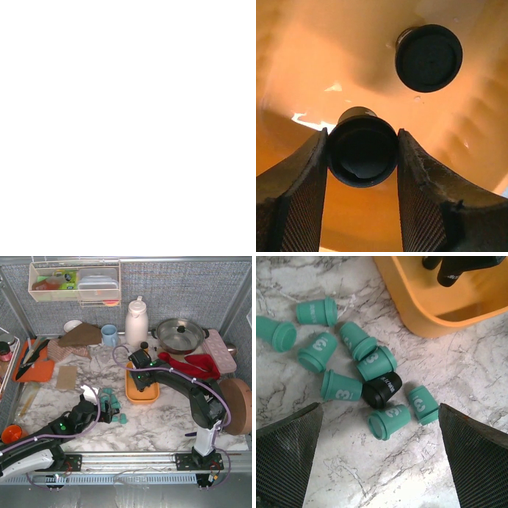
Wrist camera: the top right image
Query: Check the distance from my fingertips to the pinched black capsule at (362, 150). I need it in cm. Tell me briefly.
Result: My estimate: 1.8cm.
